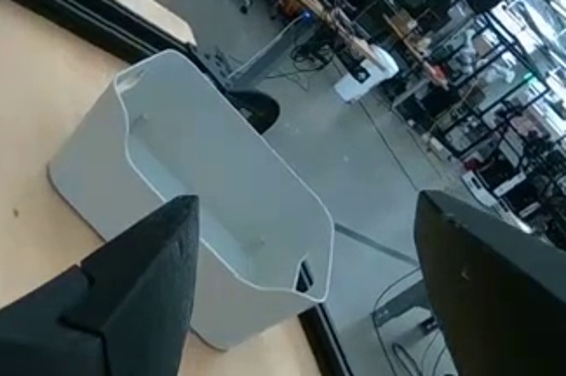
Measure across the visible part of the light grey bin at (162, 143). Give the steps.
True size ≈ 18.2 cm
Edges: (98, 101), (304, 309)
Apparent size = √((304 - 98)² + (309 - 101)²) = 293 px
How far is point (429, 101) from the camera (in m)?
4.516
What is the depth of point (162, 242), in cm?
8.1
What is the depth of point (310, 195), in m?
0.463
